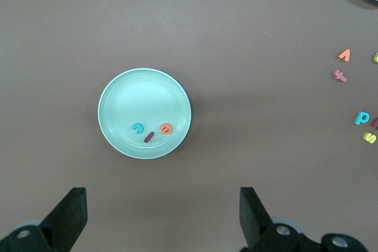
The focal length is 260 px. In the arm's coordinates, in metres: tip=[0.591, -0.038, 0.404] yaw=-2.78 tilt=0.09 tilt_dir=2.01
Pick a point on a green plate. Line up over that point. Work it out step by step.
Green plate: pixel (125, 95)
Spot straight below the gripper: (174, 90)
Offset right in the image: about -0.105 m
Offset up in the image: about -0.009 m
Image right, in the arm's axes = (cos(yaw), sin(yaw)) = (cos(-2.78), sin(-2.78)) = (-0.935, -0.354)
Image up, in the arm's axes = (-sin(yaw), cos(yaw)) = (0.354, -0.935)
Move = offset right * image right + offset up * image up = -0.105 * (-0.935, -0.354) + (-0.009) * (0.354, -0.935) = (0.095, 0.046) m
Goal = tip + move = (0.591, -0.038) + (0.095, 0.046) = (0.686, 0.008) m
Distance to move = sqrt(0.095^2 + 0.046^2) = 0.106 m
Already lined up (within 0.02 m)? 0.106 >= 0.02, so no
